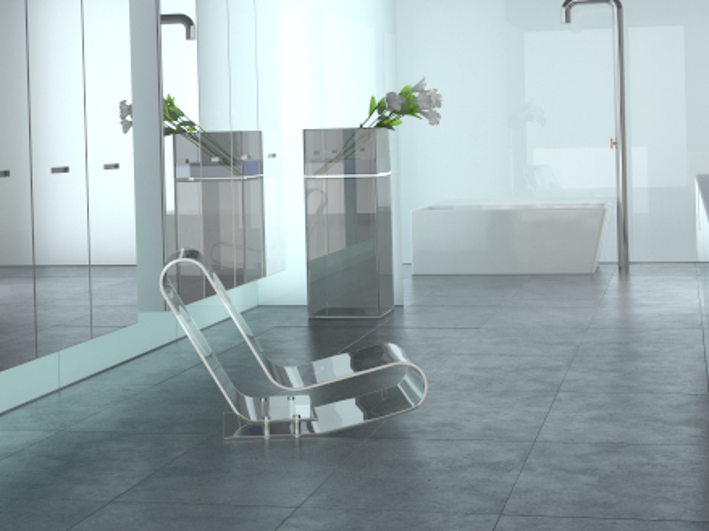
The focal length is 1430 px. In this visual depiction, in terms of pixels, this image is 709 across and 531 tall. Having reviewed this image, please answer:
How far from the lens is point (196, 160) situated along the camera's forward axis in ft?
31.1

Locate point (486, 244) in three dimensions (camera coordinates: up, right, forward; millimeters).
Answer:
(217, 1330, 14421)

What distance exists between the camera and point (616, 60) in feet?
47.2

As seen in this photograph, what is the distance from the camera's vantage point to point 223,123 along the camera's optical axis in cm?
1006

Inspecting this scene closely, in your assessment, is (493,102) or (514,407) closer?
(514,407)

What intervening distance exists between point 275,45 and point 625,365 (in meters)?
4.20

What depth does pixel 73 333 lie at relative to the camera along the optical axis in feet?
24.9

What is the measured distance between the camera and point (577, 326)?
10.5 metres

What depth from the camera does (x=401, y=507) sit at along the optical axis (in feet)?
18.2

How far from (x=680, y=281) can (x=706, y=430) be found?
6.69 metres

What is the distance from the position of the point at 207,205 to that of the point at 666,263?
6.88m

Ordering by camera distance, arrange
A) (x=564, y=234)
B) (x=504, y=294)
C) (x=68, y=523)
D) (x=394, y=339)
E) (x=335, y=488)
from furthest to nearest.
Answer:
1. (x=564, y=234)
2. (x=504, y=294)
3. (x=394, y=339)
4. (x=335, y=488)
5. (x=68, y=523)

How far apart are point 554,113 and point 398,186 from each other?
4.01 metres

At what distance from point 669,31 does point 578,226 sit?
2.47 meters

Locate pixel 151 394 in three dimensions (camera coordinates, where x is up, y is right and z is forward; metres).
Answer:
(-0.72, -1.15, 8.13)

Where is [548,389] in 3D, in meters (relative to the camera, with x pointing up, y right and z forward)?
(-0.68, 1.07, 7.96)

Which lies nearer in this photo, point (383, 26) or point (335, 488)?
point (335, 488)

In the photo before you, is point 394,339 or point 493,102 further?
point 493,102

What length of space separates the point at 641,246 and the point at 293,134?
16.1 ft

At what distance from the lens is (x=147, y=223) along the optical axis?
8965 mm

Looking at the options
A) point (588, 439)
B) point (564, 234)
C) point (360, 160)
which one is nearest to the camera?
point (588, 439)

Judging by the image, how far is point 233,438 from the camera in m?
6.85

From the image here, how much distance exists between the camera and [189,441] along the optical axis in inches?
270
